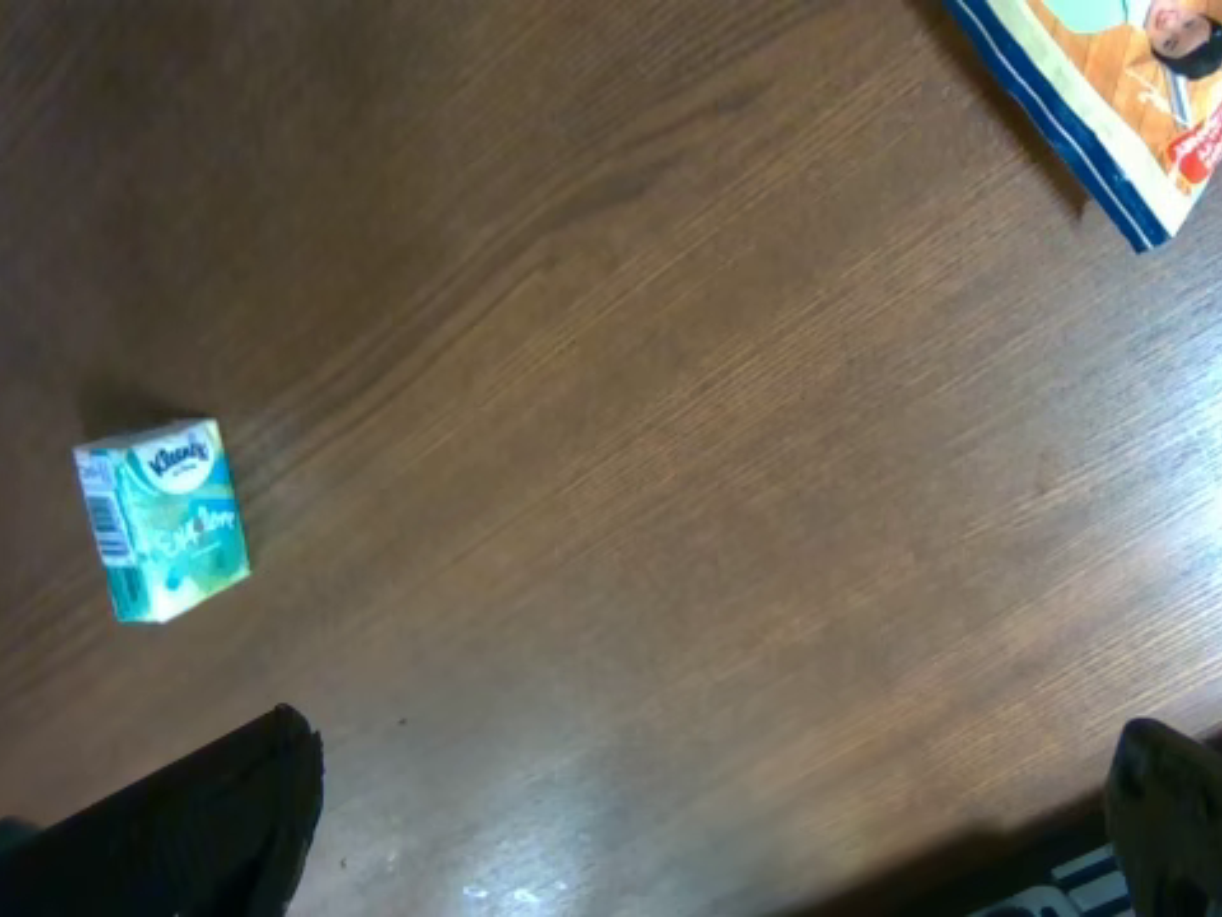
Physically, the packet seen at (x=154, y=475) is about 8 centimeters in length.
